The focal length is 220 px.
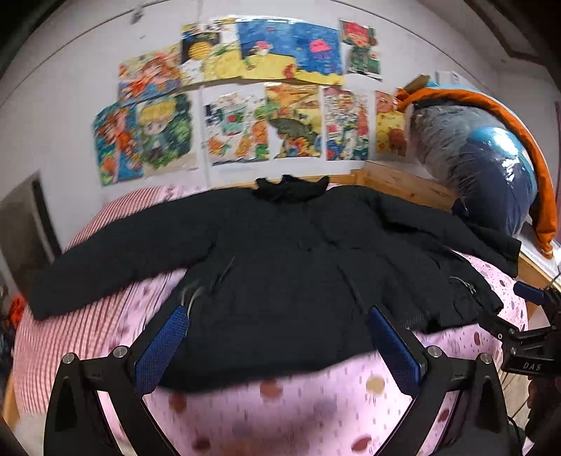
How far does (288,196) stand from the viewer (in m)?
0.628

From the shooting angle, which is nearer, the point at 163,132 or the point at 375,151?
the point at 163,132

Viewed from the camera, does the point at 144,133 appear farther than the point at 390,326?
Yes

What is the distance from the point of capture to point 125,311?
0.250 m

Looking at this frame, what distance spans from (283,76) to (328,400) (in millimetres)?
1082

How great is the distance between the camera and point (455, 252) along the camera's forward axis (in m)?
0.317

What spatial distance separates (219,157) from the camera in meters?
0.848

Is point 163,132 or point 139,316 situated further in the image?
point 163,132

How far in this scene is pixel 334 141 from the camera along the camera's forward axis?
0.938 m

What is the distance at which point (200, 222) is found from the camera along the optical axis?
432mm

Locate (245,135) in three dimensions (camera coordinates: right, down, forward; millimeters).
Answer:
(-136, -465, 842)

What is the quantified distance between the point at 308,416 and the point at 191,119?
993 mm

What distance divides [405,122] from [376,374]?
846mm

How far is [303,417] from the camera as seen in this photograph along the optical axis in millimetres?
132

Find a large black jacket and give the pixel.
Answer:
[280,259]

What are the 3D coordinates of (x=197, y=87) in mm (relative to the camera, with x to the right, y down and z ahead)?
(-344, -675, 703)

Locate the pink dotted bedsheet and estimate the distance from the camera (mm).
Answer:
(280, 414), 135 mm

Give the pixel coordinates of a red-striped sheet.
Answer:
[55,343]

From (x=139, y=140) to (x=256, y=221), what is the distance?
2.345 ft

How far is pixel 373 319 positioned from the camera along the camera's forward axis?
0.326 feet
